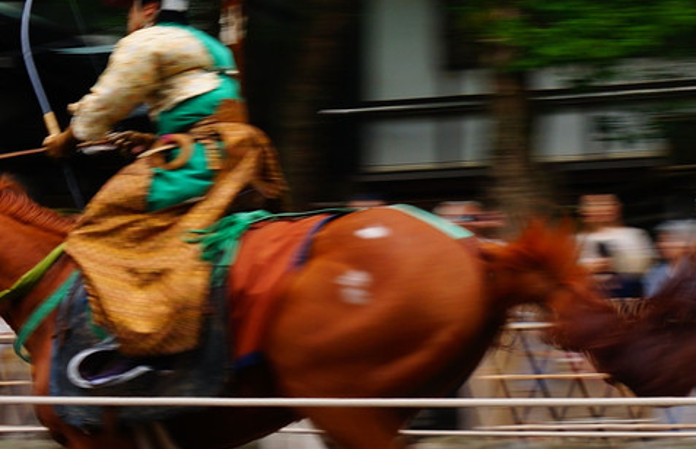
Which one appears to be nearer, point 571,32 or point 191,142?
point 191,142

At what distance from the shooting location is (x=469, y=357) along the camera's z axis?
488 centimetres

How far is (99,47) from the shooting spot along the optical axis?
13.1m

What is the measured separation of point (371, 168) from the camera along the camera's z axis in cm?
1450

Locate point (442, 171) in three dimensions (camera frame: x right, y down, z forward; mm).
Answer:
(912, -517, 14253)

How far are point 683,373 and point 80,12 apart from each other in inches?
348

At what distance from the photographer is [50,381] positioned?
198 inches

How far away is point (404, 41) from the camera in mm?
14536

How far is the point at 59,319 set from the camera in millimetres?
5114

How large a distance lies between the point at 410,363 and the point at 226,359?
64 cm

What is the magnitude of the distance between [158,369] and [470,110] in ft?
31.7

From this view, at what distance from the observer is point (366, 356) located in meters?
4.72

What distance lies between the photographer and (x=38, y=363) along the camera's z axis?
5.16 metres

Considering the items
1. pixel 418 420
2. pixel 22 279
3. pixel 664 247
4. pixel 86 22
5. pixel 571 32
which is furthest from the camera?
pixel 86 22

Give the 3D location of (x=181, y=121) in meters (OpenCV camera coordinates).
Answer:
(-0.61, -0.38, 5.31)

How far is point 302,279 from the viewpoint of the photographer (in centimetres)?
484

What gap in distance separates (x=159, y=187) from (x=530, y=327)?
6.15 ft

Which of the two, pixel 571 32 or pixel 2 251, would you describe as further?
pixel 571 32

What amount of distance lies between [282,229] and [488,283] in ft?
2.45

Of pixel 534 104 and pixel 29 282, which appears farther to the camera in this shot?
pixel 534 104

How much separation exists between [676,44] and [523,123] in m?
1.52

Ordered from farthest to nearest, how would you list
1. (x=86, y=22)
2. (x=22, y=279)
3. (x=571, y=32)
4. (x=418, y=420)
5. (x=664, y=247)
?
(x=86, y=22)
(x=571, y=32)
(x=664, y=247)
(x=22, y=279)
(x=418, y=420)

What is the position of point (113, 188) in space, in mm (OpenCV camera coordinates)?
(-828, -126, 5112)
